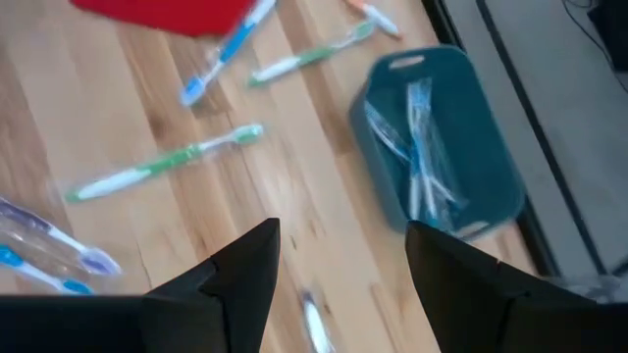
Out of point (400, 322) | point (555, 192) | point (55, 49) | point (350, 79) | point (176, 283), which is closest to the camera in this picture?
point (176, 283)

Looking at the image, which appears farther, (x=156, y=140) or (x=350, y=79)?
(x=350, y=79)

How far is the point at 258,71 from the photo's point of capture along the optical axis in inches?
14.12

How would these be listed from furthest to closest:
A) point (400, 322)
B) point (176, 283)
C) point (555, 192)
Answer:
1. point (555, 192)
2. point (400, 322)
3. point (176, 283)

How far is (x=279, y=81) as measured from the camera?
0.36m

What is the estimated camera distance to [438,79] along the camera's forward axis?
388 millimetres

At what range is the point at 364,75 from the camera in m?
0.41

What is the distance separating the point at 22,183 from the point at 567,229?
209.7 cm

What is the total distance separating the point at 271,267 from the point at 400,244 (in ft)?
1.02

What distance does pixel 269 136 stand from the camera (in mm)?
349

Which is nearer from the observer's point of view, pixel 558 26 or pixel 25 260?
pixel 25 260

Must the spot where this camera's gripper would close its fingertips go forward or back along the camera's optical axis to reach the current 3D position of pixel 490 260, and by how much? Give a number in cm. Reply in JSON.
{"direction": "back", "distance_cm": 3.5}

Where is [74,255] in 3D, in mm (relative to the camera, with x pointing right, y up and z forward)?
(-206, -67, 271)

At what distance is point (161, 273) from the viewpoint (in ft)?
0.95

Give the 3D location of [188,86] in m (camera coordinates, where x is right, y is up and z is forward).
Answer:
(-0.129, 0.094, 0.328)

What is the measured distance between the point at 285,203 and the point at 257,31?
7.90 inches

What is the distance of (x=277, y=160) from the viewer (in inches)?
13.67

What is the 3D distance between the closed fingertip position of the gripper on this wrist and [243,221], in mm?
231

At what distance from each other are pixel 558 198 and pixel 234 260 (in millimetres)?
2050

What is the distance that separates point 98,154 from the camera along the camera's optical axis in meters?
0.29

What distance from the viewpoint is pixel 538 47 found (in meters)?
1.85

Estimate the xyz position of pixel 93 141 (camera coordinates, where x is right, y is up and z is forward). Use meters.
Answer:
(-0.204, 0.033, 0.293)

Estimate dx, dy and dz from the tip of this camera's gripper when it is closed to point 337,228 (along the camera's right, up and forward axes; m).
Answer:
(0.015, -0.039, 0.246)

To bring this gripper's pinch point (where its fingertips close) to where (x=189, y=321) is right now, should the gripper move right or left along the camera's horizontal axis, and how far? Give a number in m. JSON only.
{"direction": "left", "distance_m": 0.029}

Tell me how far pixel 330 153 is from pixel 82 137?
9.63 inches

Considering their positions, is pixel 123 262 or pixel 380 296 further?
pixel 380 296

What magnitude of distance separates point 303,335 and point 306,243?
0.302 feet
